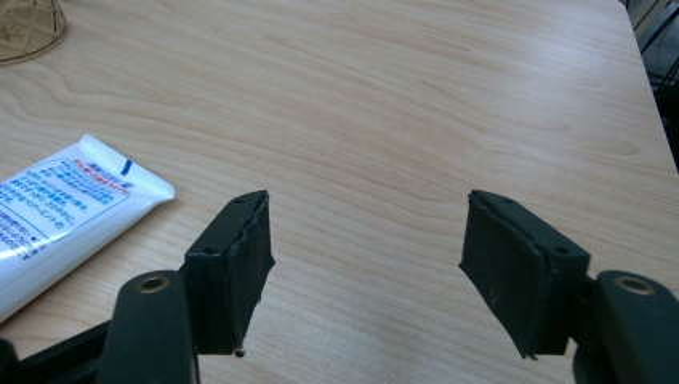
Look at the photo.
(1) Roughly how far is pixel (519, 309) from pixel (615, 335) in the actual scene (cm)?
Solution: 2.3
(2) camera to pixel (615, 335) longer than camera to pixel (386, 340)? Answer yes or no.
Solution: No.
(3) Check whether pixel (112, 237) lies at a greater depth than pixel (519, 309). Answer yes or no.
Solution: Yes.
